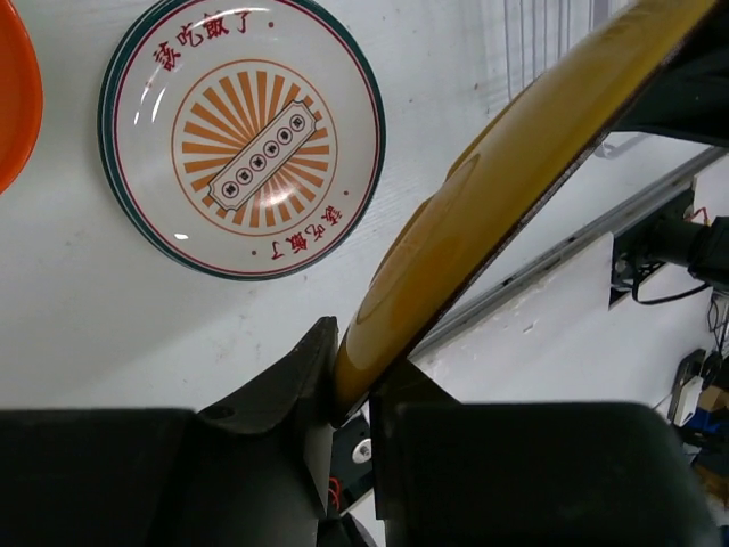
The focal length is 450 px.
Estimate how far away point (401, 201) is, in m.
0.379
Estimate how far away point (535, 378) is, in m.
0.602
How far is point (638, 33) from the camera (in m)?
0.076
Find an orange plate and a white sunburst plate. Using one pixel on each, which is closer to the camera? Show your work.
Orange plate: pixel (21, 94), depth ~ 21.0 cm
White sunburst plate: pixel (242, 116), depth ~ 27.6 cm
Depths: 21.0 < 27.6
Answer: orange plate
